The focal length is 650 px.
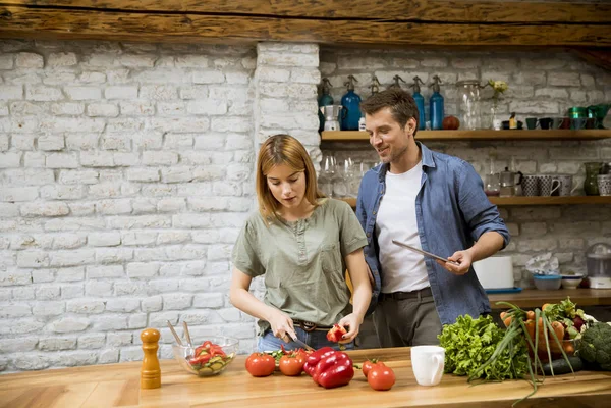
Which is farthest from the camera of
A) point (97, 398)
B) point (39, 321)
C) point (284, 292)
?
point (39, 321)

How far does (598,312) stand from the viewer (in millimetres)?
4723

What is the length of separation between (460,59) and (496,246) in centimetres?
217

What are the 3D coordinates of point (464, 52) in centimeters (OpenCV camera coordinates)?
(114, -108, 462)

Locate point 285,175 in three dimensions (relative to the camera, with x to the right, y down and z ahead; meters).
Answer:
(-0.07, -0.11, 2.43)

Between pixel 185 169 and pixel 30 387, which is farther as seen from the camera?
pixel 185 169

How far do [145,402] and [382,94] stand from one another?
1.73 metres

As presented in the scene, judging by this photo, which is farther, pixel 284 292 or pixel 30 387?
pixel 284 292

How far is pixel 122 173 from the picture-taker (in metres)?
4.18

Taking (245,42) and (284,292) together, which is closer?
(284,292)

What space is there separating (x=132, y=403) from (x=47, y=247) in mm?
2508

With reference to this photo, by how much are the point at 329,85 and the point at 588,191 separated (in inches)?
78.9

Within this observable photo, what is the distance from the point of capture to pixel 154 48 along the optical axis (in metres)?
4.21

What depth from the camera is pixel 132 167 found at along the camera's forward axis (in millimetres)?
4188

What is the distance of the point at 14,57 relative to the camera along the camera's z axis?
4.05 m

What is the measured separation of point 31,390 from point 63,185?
2285 millimetres

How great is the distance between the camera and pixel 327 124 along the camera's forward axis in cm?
422

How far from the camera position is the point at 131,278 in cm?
417

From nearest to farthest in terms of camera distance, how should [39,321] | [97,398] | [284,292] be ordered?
[97,398] < [284,292] < [39,321]

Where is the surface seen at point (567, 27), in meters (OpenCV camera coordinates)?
(1.79, -1.21, 4.43)

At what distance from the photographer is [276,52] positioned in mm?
4117

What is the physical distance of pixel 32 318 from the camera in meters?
4.05

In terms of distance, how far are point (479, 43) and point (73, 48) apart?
104 inches
